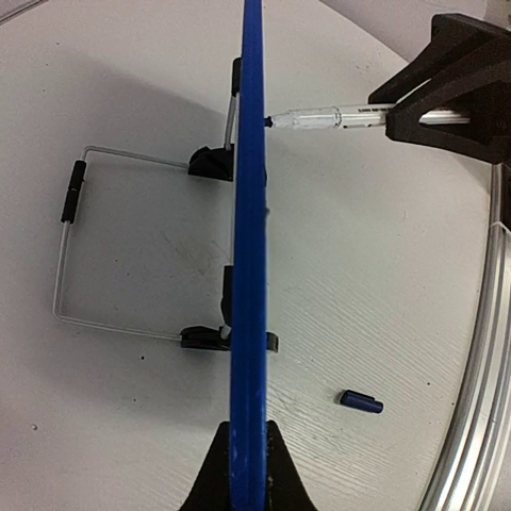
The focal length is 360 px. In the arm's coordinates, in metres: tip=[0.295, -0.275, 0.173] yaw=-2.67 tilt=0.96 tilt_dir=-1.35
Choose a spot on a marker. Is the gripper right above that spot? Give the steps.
Marker: at (359, 116)
Going straight down, the gripper lands at: (175, 422)
Gap right in the picture ≈ 0.041 m
Gap up in the picture ≈ 0.117 m
Picture right, in the arm's axes = (cos(yaw), sin(yaw)) = (cos(-2.67), sin(-2.67)) = (-0.891, -0.454)
Picture up, in the arm's axes = (-sin(yaw), cos(yaw)) = (0.454, -0.891)
Move = gap right · picture right + gap up · picture up = 0.041 · (-0.891, -0.454) + 0.117 · (0.454, -0.891) = (0.017, -0.123) m
Goal = tip + move = (0.295, -0.275) + (0.017, -0.123) = (0.312, -0.398) m
Length of the move = √(0.017² + (-0.123)²) = 0.124 m
Lined up (within 0.02 m)? 0.124 ≥ 0.02, so no
